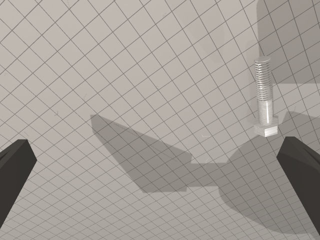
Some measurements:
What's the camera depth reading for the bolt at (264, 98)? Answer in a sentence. That's 11.5 cm.
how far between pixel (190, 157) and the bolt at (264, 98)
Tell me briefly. Close to 6.1 cm.
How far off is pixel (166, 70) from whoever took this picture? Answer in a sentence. That's 11.3 cm.
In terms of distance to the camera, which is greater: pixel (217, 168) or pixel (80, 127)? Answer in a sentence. It would be pixel (217, 168).
